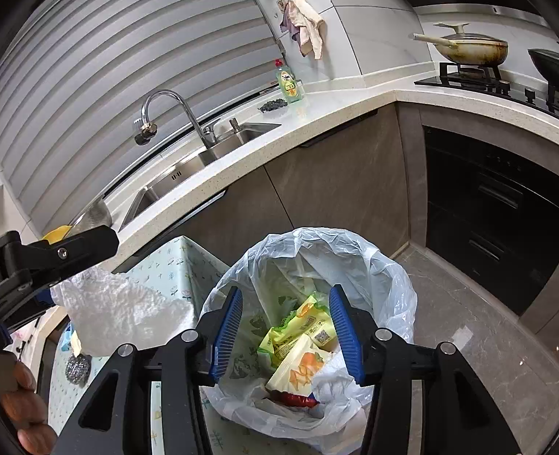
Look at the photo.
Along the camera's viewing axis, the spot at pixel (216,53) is 81.6 cm out.
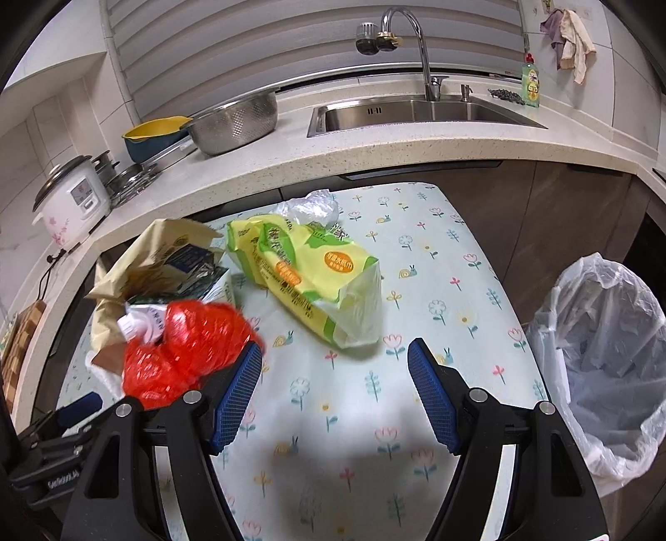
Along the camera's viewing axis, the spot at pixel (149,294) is 21.0 cm out.
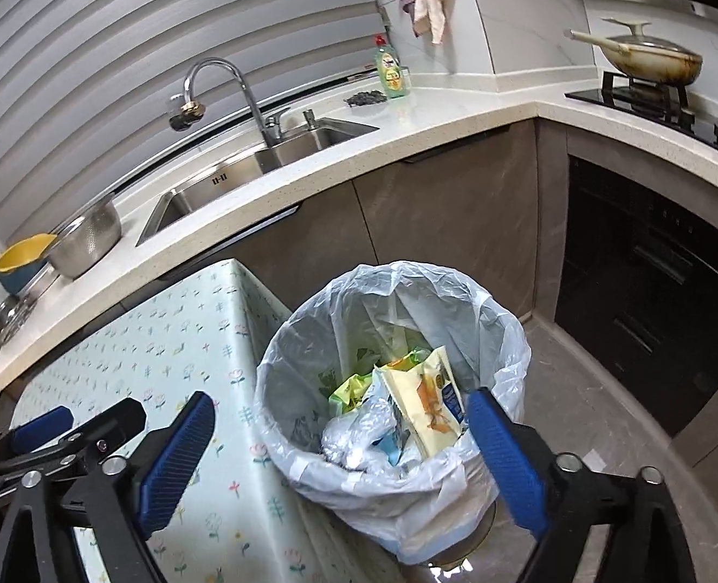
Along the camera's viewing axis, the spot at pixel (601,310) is 77.2 cm out.
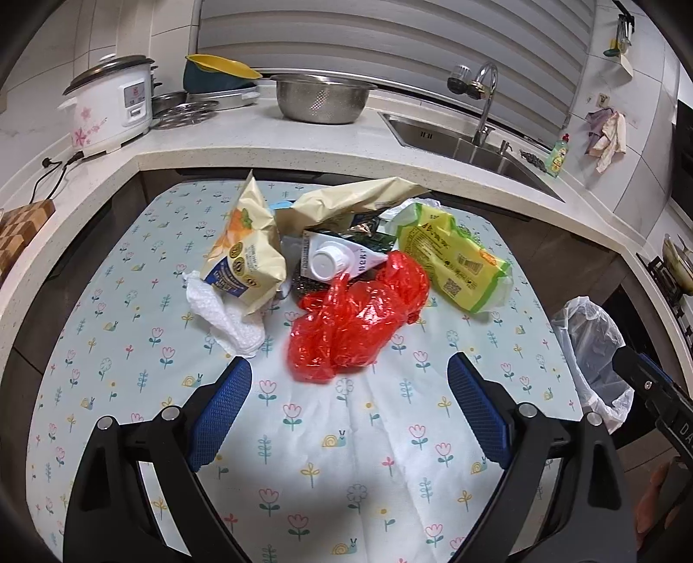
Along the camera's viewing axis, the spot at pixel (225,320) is 21.7 cm out.
